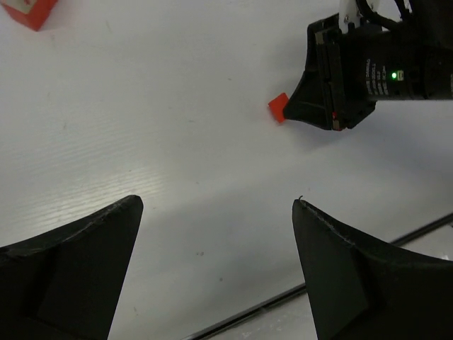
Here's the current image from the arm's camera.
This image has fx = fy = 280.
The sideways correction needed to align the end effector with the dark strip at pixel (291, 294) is 88 millimeters right.
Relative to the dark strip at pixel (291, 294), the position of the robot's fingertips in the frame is higher.
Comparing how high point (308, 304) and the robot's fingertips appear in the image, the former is lower.
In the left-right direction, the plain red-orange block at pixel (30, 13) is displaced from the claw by 204 millimeters left.
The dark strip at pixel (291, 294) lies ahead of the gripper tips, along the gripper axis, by 22 millimeters.
